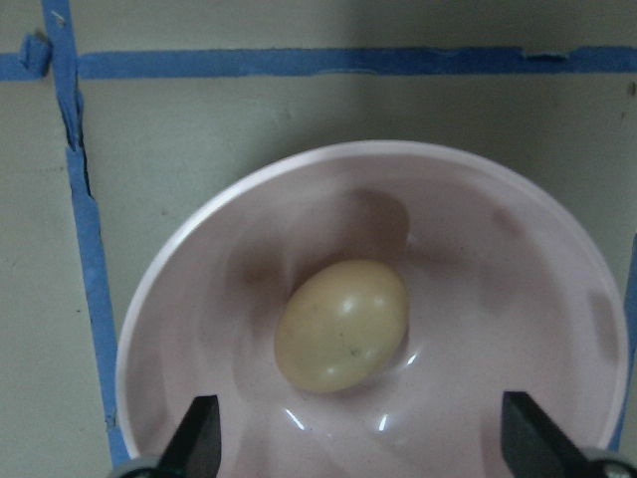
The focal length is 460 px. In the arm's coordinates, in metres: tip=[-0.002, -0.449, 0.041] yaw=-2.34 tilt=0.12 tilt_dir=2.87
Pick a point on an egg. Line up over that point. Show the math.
Egg: at (341, 323)
Spot straight below the gripper: (352, 386)
Offset right in the image ≈ -0.004 m
Offset up in the image ≈ 0.026 m
Image right, in the arm's axes = (cos(yaw), sin(yaw)) = (cos(-2.34), sin(-2.34)) = (-0.696, -0.718)
Image up, in the arm's axes = (-sin(yaw), cos(yaw)) = (0.718, -0.696)
Move = offset right × image right + offset up × image up = -0.004 × (-0.696, -0.718) + 0.026 × (0.718, -0.696) = (0.021, -0.015) m
Goal = tip + move = (-0.002, -0.449) + (0.021, -0.015) = (0.019, -0.464) m
Length of the move = √(0.021² + (-0.015)²) = 0.026 m
Already lined up (within 0.02 m)? 0.026 ≥ 0.02, so no
